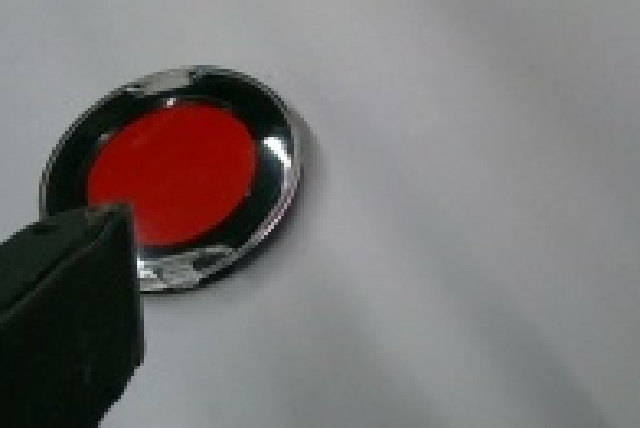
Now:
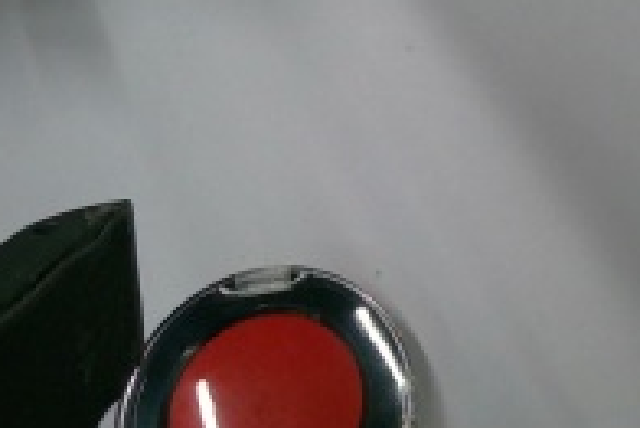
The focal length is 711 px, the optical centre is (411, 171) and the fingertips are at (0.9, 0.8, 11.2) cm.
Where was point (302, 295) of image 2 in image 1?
[206, 89]
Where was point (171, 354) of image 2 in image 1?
[91, 136]
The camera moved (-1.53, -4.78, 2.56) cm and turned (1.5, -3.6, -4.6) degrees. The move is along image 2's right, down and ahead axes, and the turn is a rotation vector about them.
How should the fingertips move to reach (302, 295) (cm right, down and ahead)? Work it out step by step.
Same point in image 1: (206, 89)
Lens distortion: small
Corrected for the turn = (206, 89) rotated by (-1.5, 3.6, 4.6) degrees = (260, 95)
Shift in y = 95 - 295 = -200 px
Pixels from centre = 95 - 171 = -76 px
Depth = (focal length * move down - pixels from centre * move ahead) / shift = (711 * (-4.78) - (-76) * 2.56) / (-200) = (-3398.58 - (-194.56)) / (-200) = -3204.02 / (-200) = 16.0 cm
Right of the camera = (x - centre x) * depth / focal length = (302 - 411) * 16.0 / 711 = -2.5 cm
Down from the camera = (y - centre y) * depth / focal length = (295 - 171) * 16.0 / 711 = 2.8 cm
From the fingertips = (right, down, depth) - fingertips = (-2.5, 2.8, 16.0) - (0.9, 0.8, 11.2) = (-3.4, 2.0, 4.8) cm
Is that point where the fingertips would close? no
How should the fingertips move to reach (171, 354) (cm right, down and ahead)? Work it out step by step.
Same point in image 1: (91, 136)
Lens distortion: small
Corrected for the turn = (91, 136) rotated by (-1.5, 3.6, 4.6) degrees = (147, 132)
Shift in y = 132 - 354 = -222 px
Pixels from centre = 132 - 171 = -39 px
Depth = (focal length * move down - pixels from centre * move ahead) / shift = (711 * (-4.78) - (-39) * 2.56) / (-222) = (-3398.58 - (-99.84)) / (-222) = -3298.74 / (-222) = 14.9 cm
Right of the camera = (x - centre x) * depth / focal length = (171 - 411) * 14.9 / 711 = -5.0 cm
Down from the camera = (y - centre y) * depth / focal length = (354 - 171) * 14.9 / 711 = 3.8 cm
From the fingertips = (right, down, depth) - fingertips = (-5.0, 3.8, 14.9) - (0.9, 0.8, 11.2) = (-5.9, 3.0, 3.7) cm
Is that point where the fingertips would close? no
